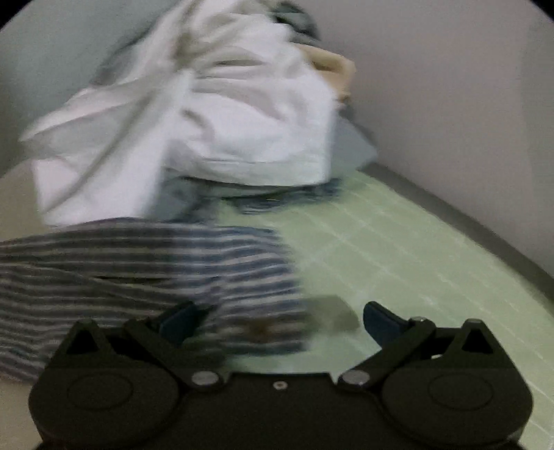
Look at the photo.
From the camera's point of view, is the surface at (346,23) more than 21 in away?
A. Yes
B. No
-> B
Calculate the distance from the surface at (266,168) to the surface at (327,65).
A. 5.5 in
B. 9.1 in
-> A
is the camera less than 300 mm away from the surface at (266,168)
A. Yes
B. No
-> A
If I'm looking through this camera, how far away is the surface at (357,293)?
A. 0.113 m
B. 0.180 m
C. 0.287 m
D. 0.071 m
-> B
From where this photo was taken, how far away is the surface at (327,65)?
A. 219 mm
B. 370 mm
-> A
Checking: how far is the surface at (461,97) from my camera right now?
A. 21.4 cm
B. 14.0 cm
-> A
